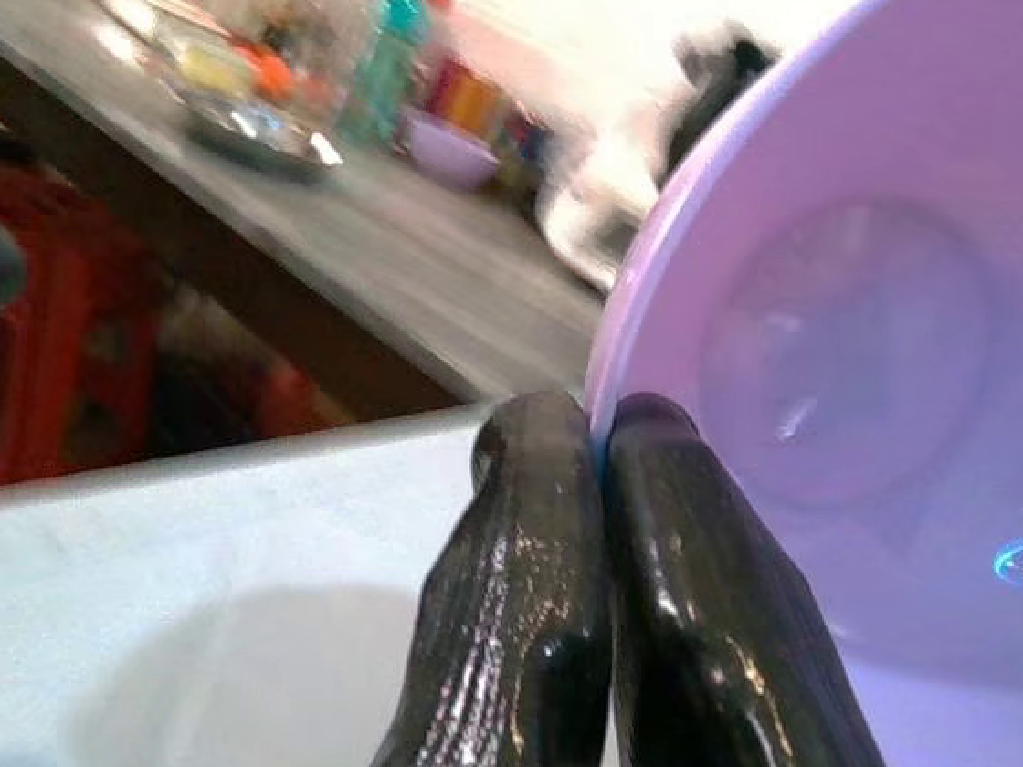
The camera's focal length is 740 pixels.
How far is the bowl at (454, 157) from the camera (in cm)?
93.5
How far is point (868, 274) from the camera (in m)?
0.133
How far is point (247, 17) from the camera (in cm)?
126.6
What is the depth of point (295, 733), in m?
0.159
